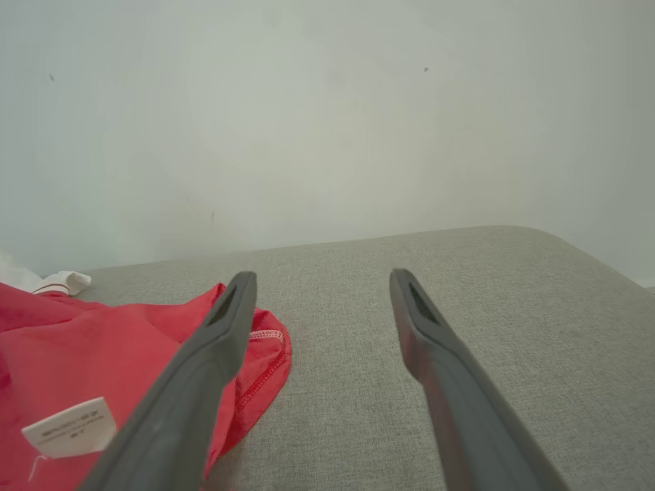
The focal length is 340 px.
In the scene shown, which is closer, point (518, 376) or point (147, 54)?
point (518, 376)

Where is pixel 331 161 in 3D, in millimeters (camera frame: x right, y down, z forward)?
(7, -146, 586)

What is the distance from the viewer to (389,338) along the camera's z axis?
265 mm

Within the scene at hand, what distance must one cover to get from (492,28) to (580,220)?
417 millimetres

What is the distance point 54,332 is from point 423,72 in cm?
57.2

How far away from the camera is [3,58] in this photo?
48.1 cm

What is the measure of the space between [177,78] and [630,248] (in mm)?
954

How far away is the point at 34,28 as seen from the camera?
469 millimetres

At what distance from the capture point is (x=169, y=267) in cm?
42.3

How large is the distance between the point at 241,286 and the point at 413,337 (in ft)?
0.168

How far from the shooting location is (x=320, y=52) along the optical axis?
1.681 ft

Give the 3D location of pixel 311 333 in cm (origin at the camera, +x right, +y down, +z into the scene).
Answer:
(-1.3, 7.2, 27.5)

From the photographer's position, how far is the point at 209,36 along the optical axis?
0.492 m

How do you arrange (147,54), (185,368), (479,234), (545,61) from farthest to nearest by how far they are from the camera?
(545,61)
(147,54)
(479,234)
(185,368)

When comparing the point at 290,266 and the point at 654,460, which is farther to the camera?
the point at 290,266

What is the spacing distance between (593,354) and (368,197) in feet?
1.415

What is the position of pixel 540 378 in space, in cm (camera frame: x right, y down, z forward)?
(14.5, 9.1, 22.3)

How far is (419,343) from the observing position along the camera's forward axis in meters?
0.081

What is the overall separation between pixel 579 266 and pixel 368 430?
0.311m

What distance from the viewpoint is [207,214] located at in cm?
60.8

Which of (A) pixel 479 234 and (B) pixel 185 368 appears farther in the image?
(A) pixel 479 234

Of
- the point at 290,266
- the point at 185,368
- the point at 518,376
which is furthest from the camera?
the point at 290,266

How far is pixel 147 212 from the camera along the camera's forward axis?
598mm
